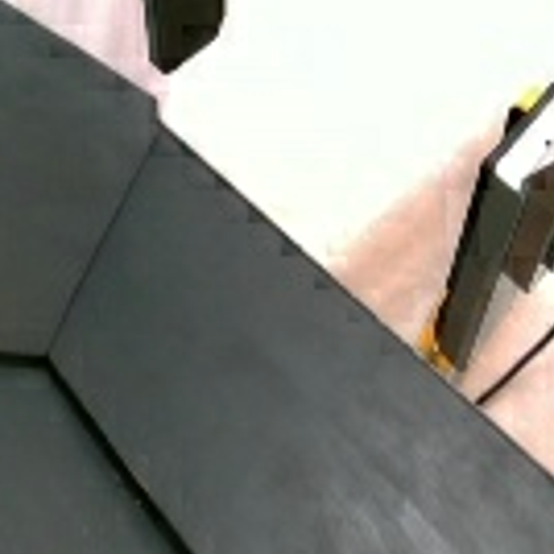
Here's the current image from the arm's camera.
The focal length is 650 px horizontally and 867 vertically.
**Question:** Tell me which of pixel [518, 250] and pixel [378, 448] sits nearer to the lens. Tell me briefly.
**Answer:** Pixel [518, 250] is closer to the camera.

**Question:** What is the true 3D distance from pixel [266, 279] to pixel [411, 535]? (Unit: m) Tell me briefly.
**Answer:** Somewhere around 0.191 meters.

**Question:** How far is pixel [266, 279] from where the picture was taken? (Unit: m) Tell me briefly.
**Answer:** Around 0.522 meters.

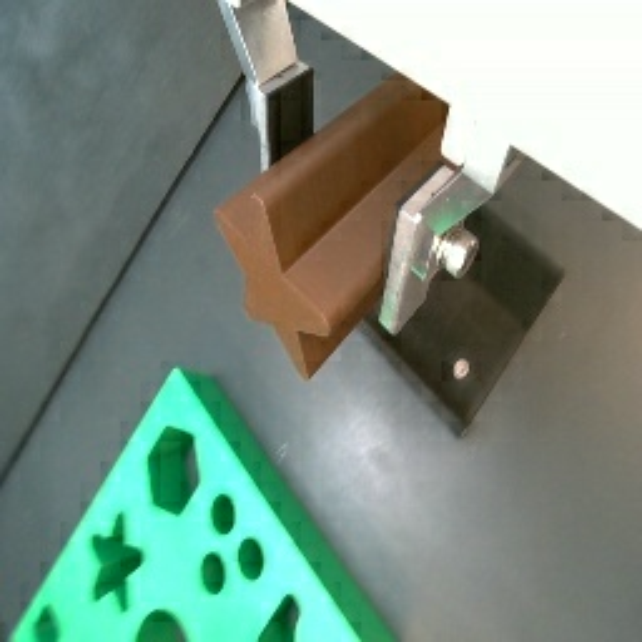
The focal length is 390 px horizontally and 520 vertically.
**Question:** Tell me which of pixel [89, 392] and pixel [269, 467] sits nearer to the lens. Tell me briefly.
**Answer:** Pixel [269, 467] is closer to the camera.

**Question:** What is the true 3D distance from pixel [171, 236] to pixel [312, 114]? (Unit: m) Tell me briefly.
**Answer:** Somewhere around 0.298 meters.

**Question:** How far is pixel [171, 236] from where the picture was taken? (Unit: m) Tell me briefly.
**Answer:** Around 0.407 meters.

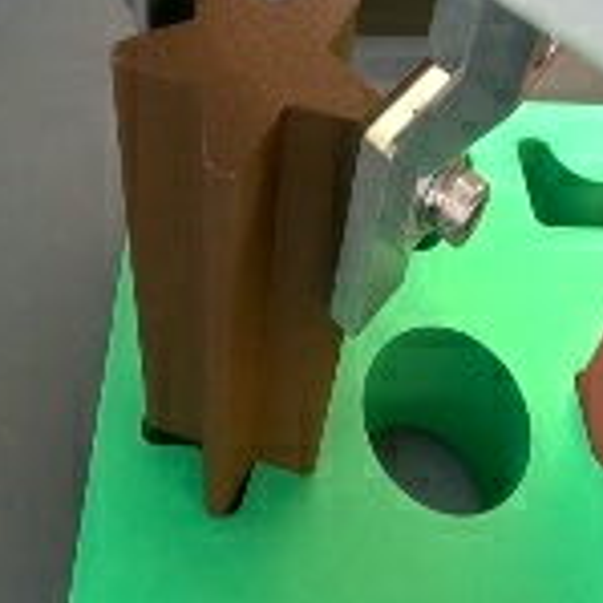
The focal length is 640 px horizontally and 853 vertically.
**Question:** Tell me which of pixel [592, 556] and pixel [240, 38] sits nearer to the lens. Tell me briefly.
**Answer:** Pixel [240, 38] is closer to the camera.

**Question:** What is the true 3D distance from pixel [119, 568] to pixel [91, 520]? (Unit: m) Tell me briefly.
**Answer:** Somewhere around 0.015 meters.

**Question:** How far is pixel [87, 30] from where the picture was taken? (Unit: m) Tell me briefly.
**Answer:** Around 0.382 meters.

